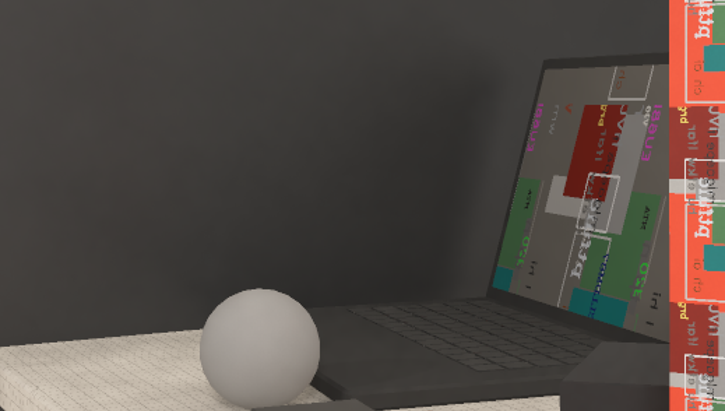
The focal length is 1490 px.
Depth estimate for the ball @ [259, 348], please. (Unit: inches) Number only. -> 31.1
how far away is the ball @ [259, 348] from the laptop @ [546, 257]
(Unit: inches) Number only. -> 13.6
the spot at [409, 378] further from lens than the spot at [658, 45]
(yes/no) -> no
What distance is there between the spot at [213, 410] and the spot at [201, 358]? (Unit: inches) Number only. -> 1.3
Now find how far the spot at [409, 378] is from the spot at [291, 249]. (Unit: inches) Number only. -> 12.1
Depth-wise, the spot at [201, 358] or the spot at [291, 249]: which comes first? -> spot at [201, 358]
What's the distance from my viewpoint to the laptop @ [546, 257]? (Unit: inches) Number only. -> 42.4
